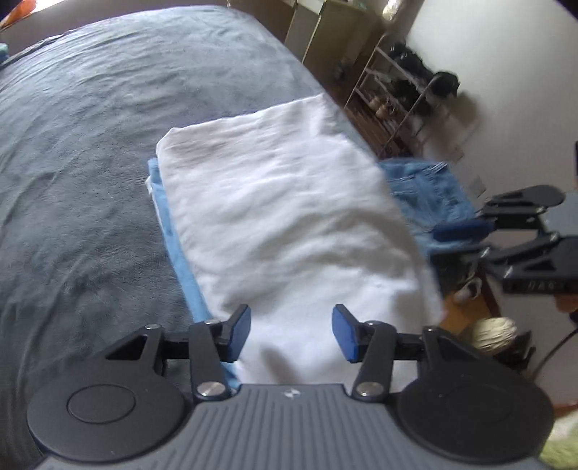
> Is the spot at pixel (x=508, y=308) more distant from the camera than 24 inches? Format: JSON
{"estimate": true}
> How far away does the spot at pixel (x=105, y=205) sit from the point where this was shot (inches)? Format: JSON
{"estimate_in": 14.1}
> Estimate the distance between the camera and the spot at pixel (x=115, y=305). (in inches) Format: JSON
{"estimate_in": 11.9}
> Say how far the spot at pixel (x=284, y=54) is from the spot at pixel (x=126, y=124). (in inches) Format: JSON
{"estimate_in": 23.1}
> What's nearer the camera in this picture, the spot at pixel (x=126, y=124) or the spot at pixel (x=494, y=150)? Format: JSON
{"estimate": "spot at pixel (x=126, y=124)"}
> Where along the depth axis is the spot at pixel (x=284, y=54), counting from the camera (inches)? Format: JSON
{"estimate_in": 29.0}
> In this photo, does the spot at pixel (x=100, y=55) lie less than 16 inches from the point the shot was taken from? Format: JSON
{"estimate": false}
